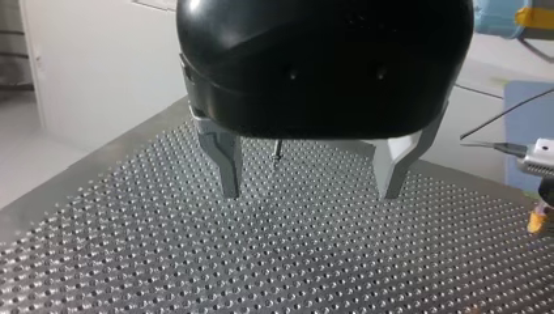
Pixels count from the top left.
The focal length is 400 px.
Q: Compute the depth of the point at (48, 236) in camera coordinates. Measure in meters. No need to be exact.
A: 0.47 metres.
Q: Depth to the point at (356, 172), please. Measure in meters. No need to be exact.
A: 0.71 metres.
Q: Which one's further back, the point at (18, 172) or the point at (429, 202)?
A: The point at (18, 172).
Q: Work out how far the point at (529, 17) is from the camera's viewpoint. Measure in meters. No need to be exact.
A: 0.38 metres.
